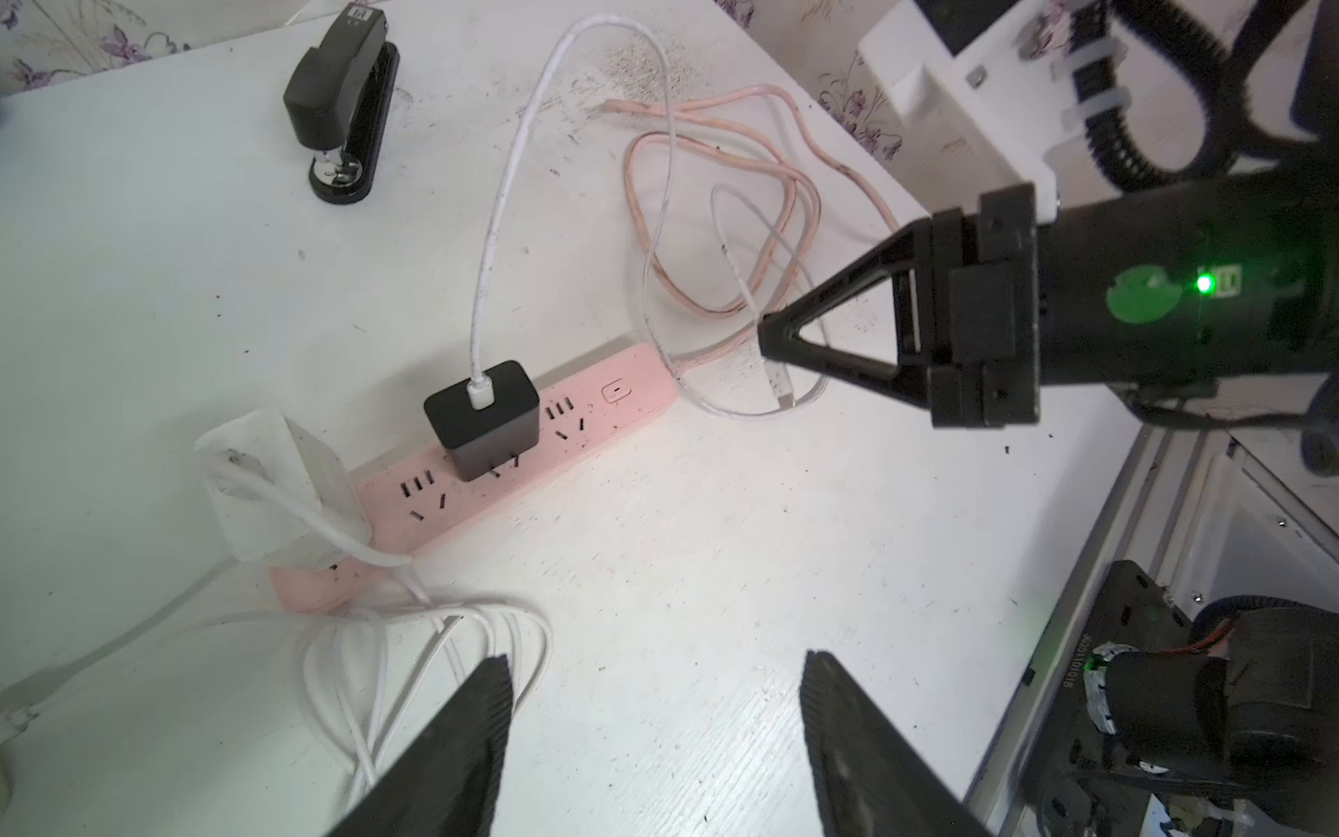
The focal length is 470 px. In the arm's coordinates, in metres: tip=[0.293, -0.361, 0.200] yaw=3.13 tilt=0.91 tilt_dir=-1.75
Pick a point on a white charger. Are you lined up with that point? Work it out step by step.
White charger: at (273, 478)
Where the gripper would land if lowered vertically: (589, 652)
Offset right in the picture ≈ -0.135 m
Offset up in the picture ≈ 0.061 m
Picture right, in the arm's axes = (cos(yaw), sin(yaw)) = (cos(3.13), sin(3.13)) = (-1.000, 0.012)
Picture up, in the arm's axes = (-sin(yaw), cos(yaw)) = (-0.012, -1.000)
Move = offset right · picture right + offset up · picture up = -0.135 · (-1.000, 0.012) + 0.061 · (-0.012, -1.000) = (0.134, -0.063) m
Target = tip + move = (0.293, -0.361) + (0.134, -0.063) = (0.427, -0.424) m
Length of the move = √(0.134² + (-0.063)²) = 0.148 m
Lined up (within 0.02 m)? 0.148 ≥ 0.02, so no
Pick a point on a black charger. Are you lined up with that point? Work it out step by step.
Black charger: at (482, 420)
Where the gripper would land if lowered vertically: (589, 652)
Offset right in the picture ≈ -0.061 m
Offset up in the picture ≈ 0.093 m
Picture right, in the arm's axes = (cos(yaw), sin(yaw)) = (cos(3.13), sin(3.13)) = (-1.000, 0.012)
Picture up, in the arm's axes = (-sin(yaw), cos(yaw)) = (-0.012, -1.000)
Move = offset right · picture right + offset up · picture up = -0.061 · (-1.000, 0.012) + 0.093 · (-0.012, -1.000) = (0.060, -0.094) m
Target = tip + move = (0.293, -0.361) + (0.060, -0.094) = (0.353, -0.455) m
Length of the move = √(0.060² + (-0.094)²) = 0.112 m
Lined up (within 0.02 m)? 0.112 ≥ 0.02, so no
